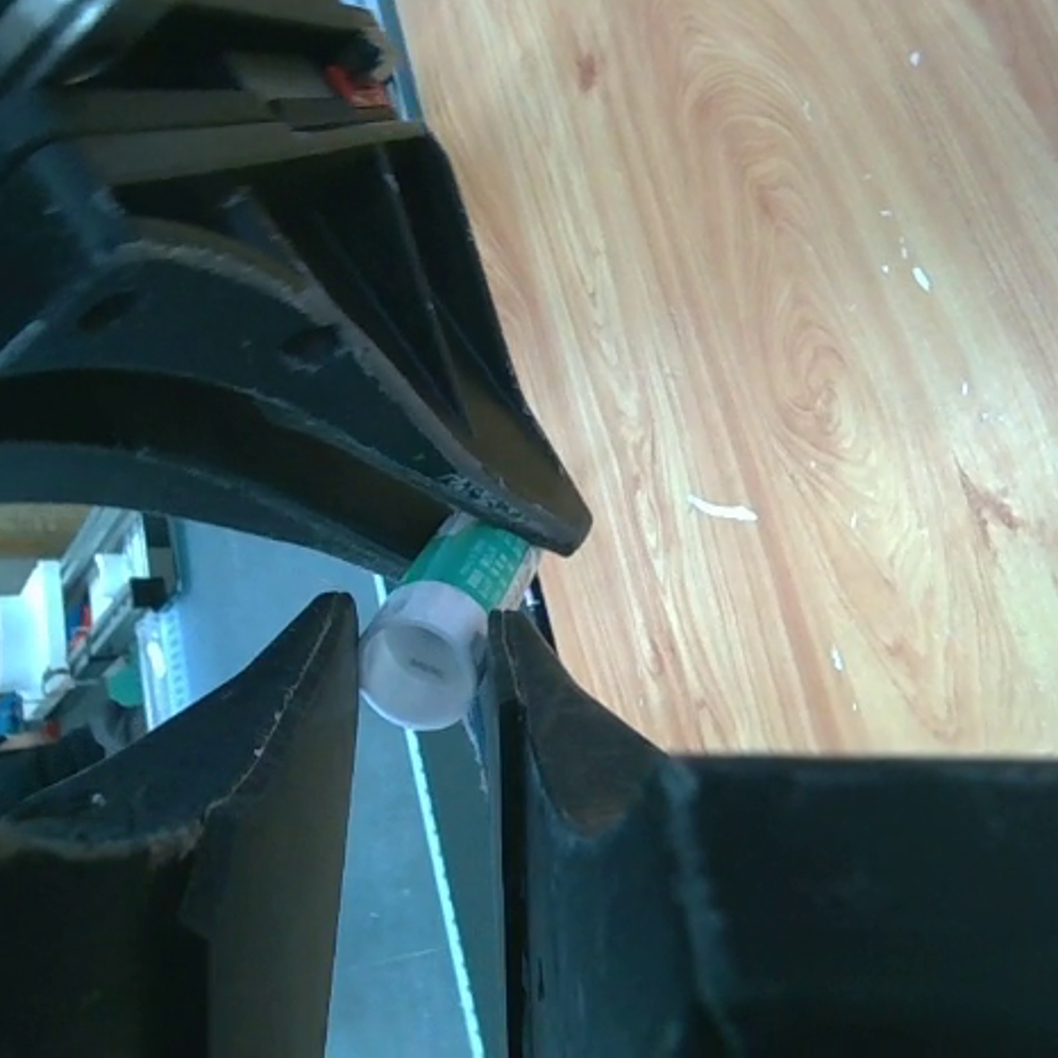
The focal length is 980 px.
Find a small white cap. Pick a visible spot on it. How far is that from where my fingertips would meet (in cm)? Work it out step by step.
Where the fingertips would meet: at (421, 626), depth ≈ 14.9 cm
Small white cap: at (425, 632), depth ≈ 14.5 cm
Ahead = object depth − fingertip depth = 14.5 − 14.9 = -0.4 cm
Right of the fingertips ≈ 0.1 cm
Down from the fingertips ≈ 0.0 cm
Distance = √(ahead² + right² + down²) = √((-0.4)² + 0.1² + 0.0²) = 0.4 cm
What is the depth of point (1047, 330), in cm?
27.1
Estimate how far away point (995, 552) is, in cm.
28.3
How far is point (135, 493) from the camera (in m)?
0.14
